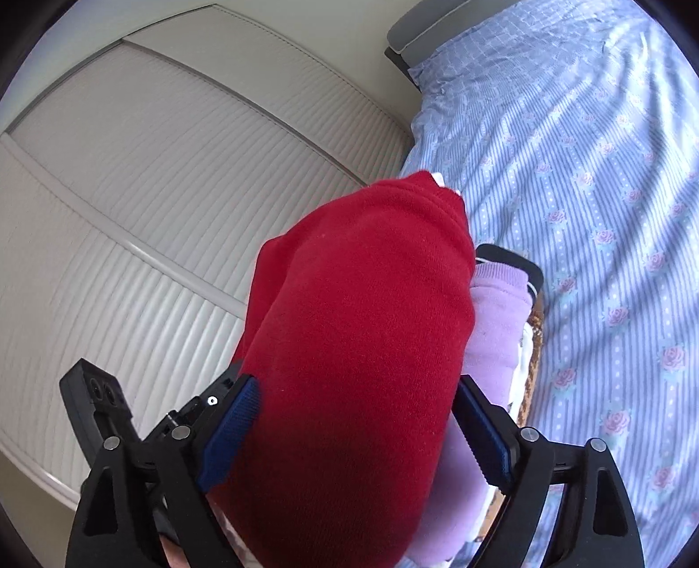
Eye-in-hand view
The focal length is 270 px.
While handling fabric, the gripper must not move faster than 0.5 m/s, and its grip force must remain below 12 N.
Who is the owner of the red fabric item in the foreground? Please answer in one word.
Unknown
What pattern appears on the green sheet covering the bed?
The sheet is blue rather than green, and it has stripes and pink flowers.
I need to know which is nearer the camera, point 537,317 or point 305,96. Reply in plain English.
The nearer one is point 537,317.
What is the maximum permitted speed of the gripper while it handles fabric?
0.5 m/s
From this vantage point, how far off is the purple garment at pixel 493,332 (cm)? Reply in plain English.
About 13.6 cm.
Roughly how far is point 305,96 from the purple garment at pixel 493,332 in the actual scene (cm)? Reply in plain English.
Estimated: 166.4 cm.
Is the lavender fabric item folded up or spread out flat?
Folded up
